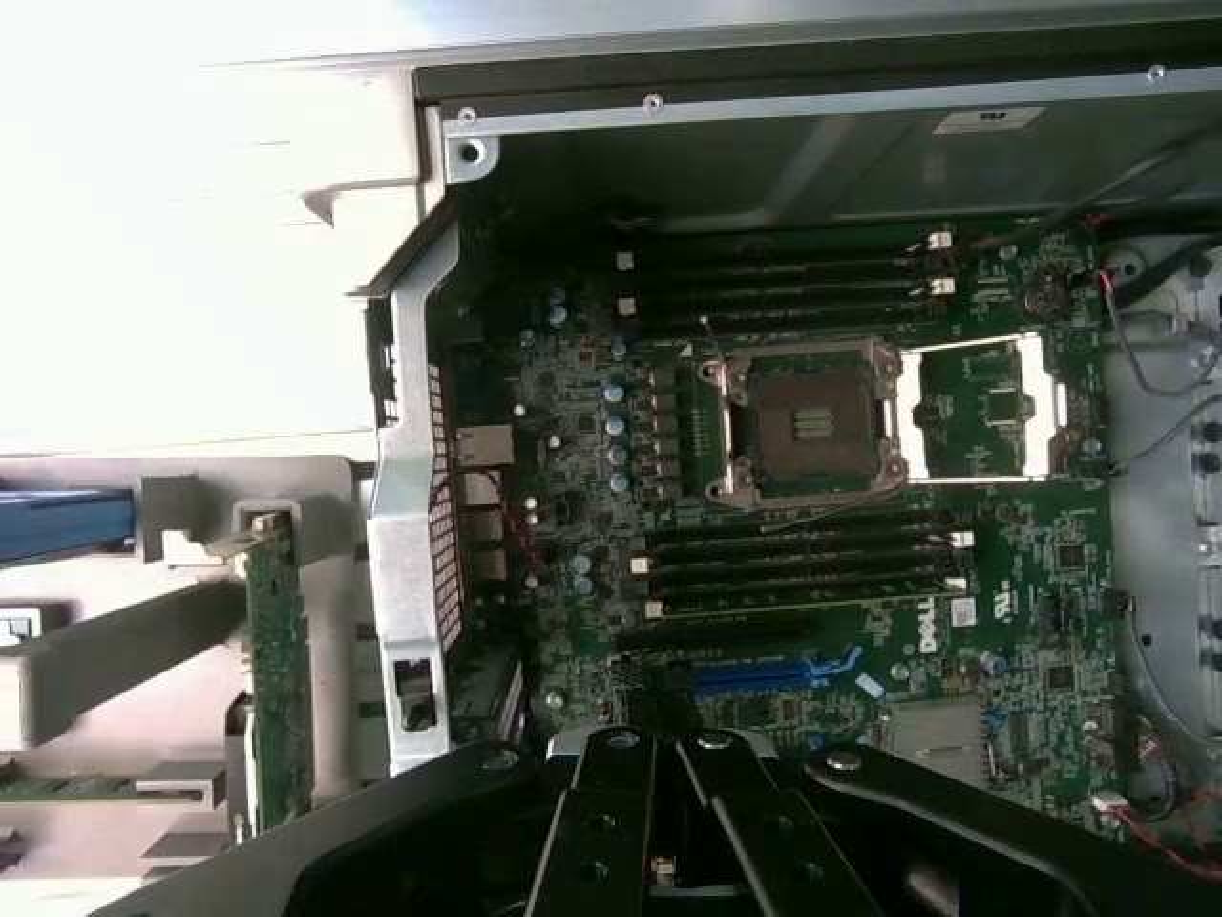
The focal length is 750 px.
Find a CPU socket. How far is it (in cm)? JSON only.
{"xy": [804, 409], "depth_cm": 34.9}
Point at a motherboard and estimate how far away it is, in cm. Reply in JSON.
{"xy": [783, 476], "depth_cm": 35.0}
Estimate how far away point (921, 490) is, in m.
0.352
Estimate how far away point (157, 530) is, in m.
0.334
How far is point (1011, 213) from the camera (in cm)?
34.7
